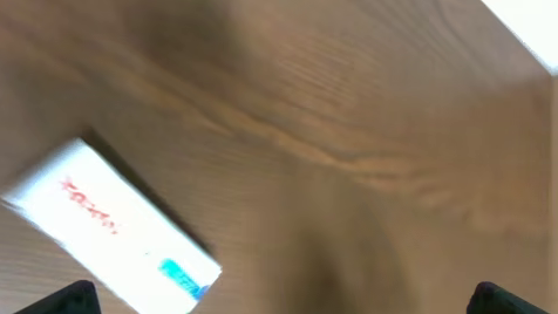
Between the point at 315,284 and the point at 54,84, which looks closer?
the point at 54,84

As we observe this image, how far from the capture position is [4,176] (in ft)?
0.71

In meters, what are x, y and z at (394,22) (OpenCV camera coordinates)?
(0.136, -0.157, 0.450)

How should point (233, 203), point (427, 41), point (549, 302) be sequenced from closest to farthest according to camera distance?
point (233, 203)
point (427, 41)
point (549, 302)

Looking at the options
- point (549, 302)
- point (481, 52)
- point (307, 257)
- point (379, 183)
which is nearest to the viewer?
point (307, 257)

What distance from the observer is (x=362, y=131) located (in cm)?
39.7

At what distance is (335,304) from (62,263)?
0.23 meters

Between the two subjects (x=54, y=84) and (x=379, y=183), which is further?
(x=379, y=183)

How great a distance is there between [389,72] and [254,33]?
0.18 m

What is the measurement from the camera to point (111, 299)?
24.2 centimetres

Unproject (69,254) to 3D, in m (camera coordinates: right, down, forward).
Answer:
(-0.128, 0.060, 0.231)

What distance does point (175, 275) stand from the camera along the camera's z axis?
24.8 cm

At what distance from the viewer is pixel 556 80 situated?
715 mm

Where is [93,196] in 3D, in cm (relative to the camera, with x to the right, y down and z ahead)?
(-11.1, 2.4, 22.7)

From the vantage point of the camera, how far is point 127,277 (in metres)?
0.23

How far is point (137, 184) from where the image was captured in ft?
0.85

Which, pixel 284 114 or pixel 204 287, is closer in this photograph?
pixel 204 287

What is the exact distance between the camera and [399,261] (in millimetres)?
409

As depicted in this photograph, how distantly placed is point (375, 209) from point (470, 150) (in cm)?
21.5

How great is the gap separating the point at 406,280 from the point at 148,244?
0.960 ft

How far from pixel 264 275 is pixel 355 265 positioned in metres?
0.11

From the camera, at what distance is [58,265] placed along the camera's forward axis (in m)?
0.23

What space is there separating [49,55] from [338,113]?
0.809ft
